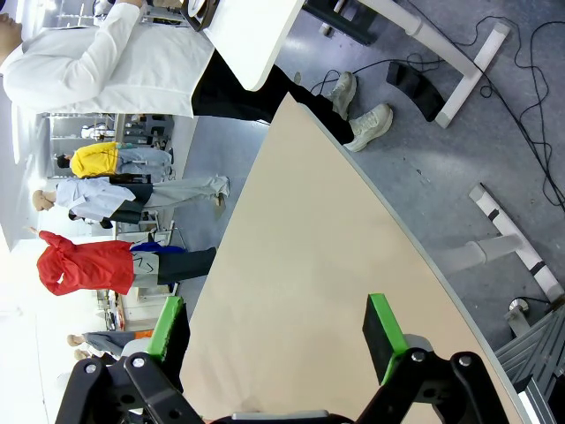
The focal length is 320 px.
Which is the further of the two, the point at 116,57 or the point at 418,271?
the point at 116,57

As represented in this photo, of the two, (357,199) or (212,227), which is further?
(212,227)

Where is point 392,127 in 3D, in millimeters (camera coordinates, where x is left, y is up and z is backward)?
(-472, 394, -1301)

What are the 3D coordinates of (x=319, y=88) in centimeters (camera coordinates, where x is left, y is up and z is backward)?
(-19.6, 71.6, -167.0)

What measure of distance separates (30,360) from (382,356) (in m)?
6.085

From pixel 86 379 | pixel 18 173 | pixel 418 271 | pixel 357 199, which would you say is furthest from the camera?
pixel 18 173

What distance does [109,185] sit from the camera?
2.239 m

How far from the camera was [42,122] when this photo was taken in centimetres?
464.4

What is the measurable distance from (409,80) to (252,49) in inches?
32.43

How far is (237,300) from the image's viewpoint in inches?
26.07

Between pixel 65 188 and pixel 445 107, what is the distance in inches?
103.44

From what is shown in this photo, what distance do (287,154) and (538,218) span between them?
2.942 ft

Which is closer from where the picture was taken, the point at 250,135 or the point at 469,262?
the point at 469,262

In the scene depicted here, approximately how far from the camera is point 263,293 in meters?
0.570

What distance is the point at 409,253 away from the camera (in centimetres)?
31.9

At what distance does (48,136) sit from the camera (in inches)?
188.97

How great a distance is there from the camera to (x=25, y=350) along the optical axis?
3800 mm

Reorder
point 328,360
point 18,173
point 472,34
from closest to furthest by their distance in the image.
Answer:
point 328,360 → point 472,34 → point 18,173

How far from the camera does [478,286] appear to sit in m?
1.013

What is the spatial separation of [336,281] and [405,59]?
119.3 centimetres

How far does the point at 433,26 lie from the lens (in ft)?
3.524

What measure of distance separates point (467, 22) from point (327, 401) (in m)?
1.342

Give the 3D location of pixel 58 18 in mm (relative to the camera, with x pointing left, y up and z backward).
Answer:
(3651, 3251, -3512)
